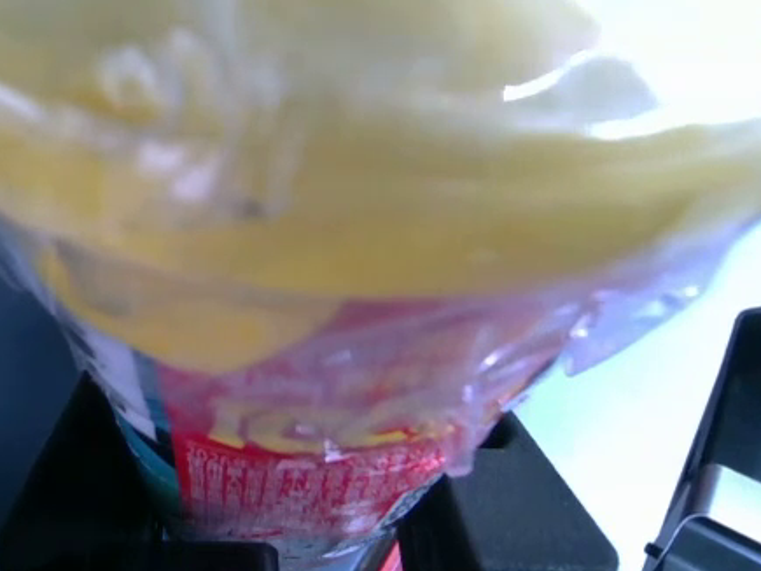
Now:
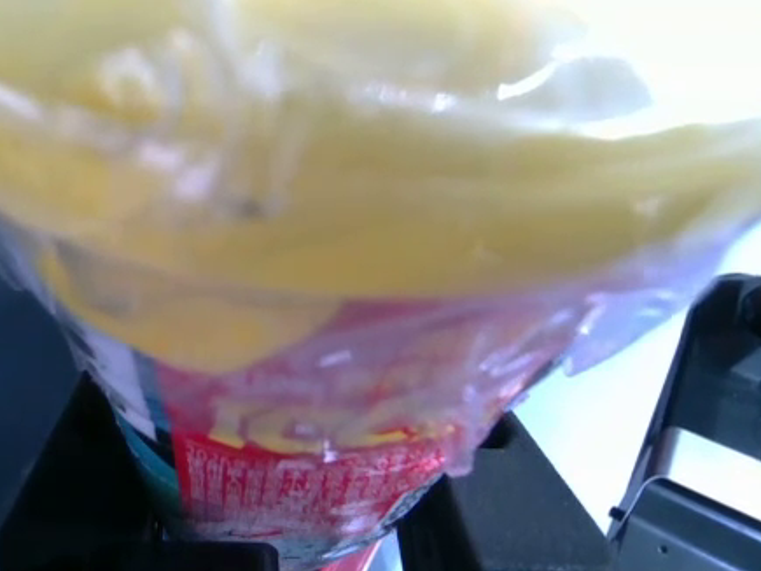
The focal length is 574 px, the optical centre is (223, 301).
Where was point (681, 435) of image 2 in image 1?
[721, 472]
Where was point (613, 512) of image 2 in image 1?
[648, 548]
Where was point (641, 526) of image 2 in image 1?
[679, 565]
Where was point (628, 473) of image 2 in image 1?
[665, 509]
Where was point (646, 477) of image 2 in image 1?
[684, 514]
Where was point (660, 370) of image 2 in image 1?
[697, 402]
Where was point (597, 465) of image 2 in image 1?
[631, 498]
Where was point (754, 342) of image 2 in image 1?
out of view
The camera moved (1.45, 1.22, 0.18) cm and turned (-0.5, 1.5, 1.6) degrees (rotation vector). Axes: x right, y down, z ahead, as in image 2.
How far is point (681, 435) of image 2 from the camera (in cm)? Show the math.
In image 1: (721, 472)
Lens distortion: too large to triangulate
Depth: about 43.4 cm
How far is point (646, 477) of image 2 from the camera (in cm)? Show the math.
In image 1: (684, 514)
Lens distortion: small
Without the rotation = (684, 514) rotated by (0.5, -1.5, -1.6) degrees = (664, 492)
Shift in x = 664 - 646 = 18 px
Pixels from centre = 664 - 223 = 441 px
Depth = (focal length * move right - pixels from centre * move ahead) / shift = (574 * 1.45 - 441 * 0.18) / 18 = (832.3 - 79.38) / 18 = 752.92 / 18 = 41.8 cm
